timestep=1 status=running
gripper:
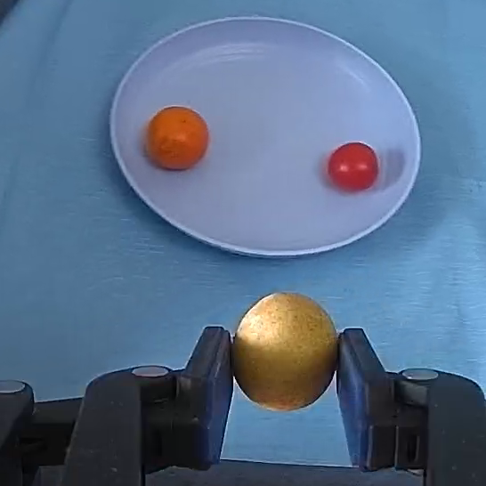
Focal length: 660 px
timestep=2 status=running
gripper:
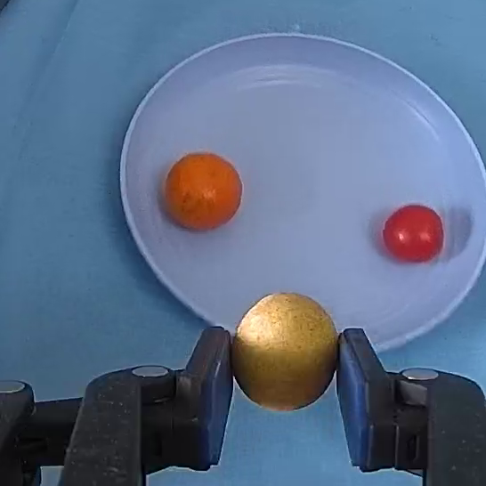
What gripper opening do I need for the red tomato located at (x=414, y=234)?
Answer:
33 mm
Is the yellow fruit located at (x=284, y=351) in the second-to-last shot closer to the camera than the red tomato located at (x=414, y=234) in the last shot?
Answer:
yes
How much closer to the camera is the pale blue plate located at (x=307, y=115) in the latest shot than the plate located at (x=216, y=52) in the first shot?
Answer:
79 mm
